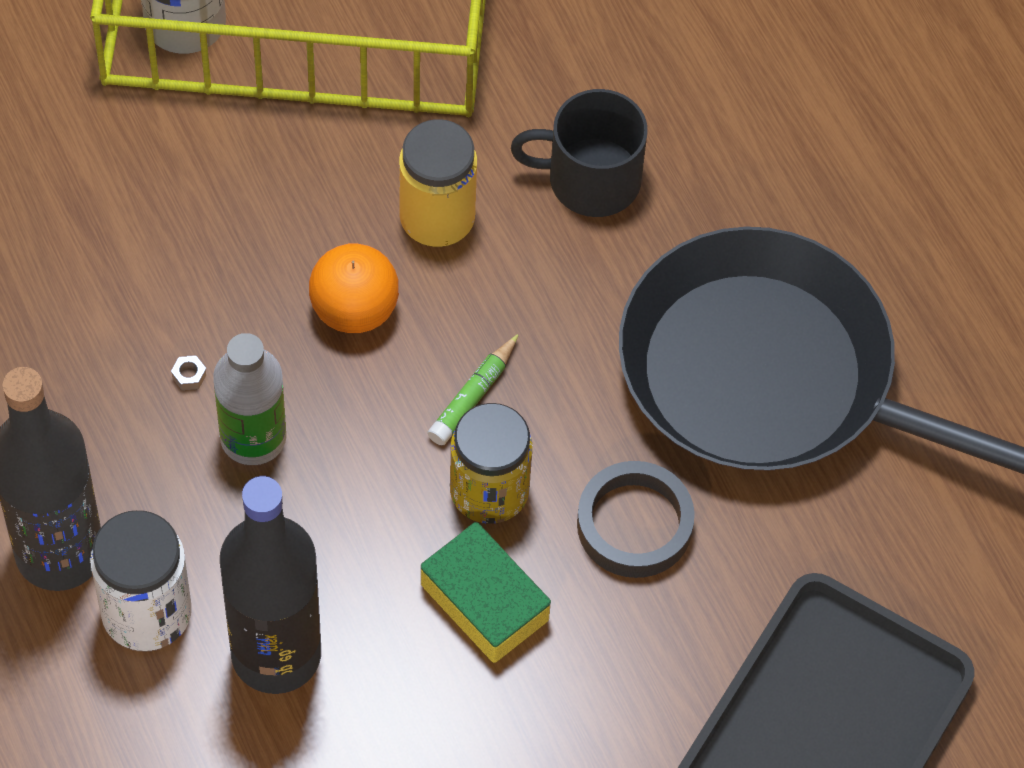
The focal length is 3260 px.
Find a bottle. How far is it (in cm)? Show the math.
Pixel: (271, 594)
Opposite edges: (223, 590), (317, 579)
Size in the image = √((317 - 223)² + (590 - 579)²) = 95 px
Physical size ≈ 7.4 cm
Depth = focal length · physical size / size in the image = 3260 · 7.4 / 95 = 253.9 cm
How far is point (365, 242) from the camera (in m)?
2.909
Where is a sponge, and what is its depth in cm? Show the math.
Pixel: (485, 592)
Opposite edges: (443, 547), (527, 637)
Size in the image = √((527 - 443)² + (637 - 547)²) = 123 px
Physical size ≈ 10.4 cm
Depth = focal length · physical size / size in the image = 3260 · 10.4 / 123 = 275.6 cm
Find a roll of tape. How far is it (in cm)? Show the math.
Pixel: (639, 478)
Opposite edges: (628, 576), (642, 461)
Size in the image = √((642 - 628)² + (576 - 461)²) = 116 px
Physical size ≈ 10.3 cm
Depth = focal length · physical size / size in the image = 3260 · 10.3 / 116 = 289.5 cm
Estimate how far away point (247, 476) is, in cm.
279.7
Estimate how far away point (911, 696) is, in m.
2.716
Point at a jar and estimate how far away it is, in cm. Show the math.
Pixel: (490, 463)
Opposite edges: (450, 460), (530, 465)
Size in the image = √((530 - 450)² + (465 - 460)²) = 80 px
Physical size ≈ 6.7 cm
Depth = focal length · physical size / size in the image = 3260 · 6.7 / 80 = 273.0 cm
